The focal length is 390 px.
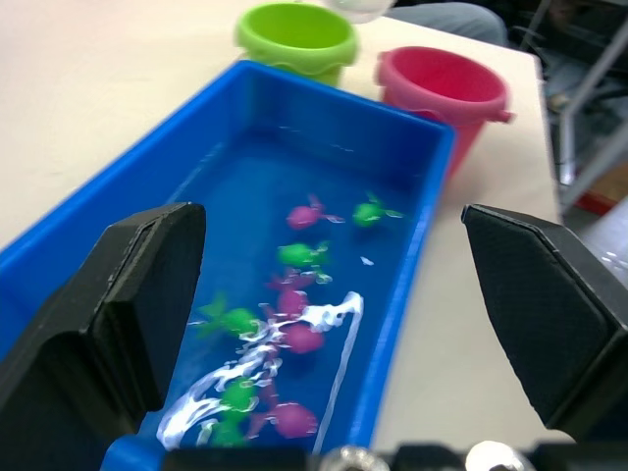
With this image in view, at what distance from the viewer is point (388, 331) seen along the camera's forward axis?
18.7 cm

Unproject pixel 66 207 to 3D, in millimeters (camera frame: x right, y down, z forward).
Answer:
(-132, -14, 204)

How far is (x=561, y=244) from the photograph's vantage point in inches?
2.76

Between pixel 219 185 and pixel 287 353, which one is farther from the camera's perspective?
pixel 219 185

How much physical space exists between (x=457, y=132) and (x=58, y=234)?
0.967 feet

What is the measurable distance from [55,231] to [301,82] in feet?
0.719

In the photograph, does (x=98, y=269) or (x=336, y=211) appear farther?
(x=336, y=211)

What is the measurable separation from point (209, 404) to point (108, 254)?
0.535ft

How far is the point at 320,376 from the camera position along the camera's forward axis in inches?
8.72

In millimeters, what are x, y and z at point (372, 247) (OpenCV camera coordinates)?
(44, 10, 294)

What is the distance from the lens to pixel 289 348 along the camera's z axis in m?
0.229

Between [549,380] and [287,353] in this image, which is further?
[287,353]

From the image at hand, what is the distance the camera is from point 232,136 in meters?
0.347

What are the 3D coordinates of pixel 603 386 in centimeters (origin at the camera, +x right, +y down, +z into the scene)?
(4.6, 2.4, 6.0)

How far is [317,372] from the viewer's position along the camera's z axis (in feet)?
0.730

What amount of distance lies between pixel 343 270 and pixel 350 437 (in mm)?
133

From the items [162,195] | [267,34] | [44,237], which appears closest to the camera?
[44,237]

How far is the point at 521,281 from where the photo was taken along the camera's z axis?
0.077 metres

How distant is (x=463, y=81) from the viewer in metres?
0.368

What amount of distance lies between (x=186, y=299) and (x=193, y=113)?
9.19 inches

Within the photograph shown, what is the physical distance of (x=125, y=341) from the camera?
0.062 meters

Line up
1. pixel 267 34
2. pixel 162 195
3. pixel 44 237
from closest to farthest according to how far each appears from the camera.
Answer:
pixel 44 237
pixel 162 195
pixel 267 34

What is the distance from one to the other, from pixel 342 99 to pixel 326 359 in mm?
208
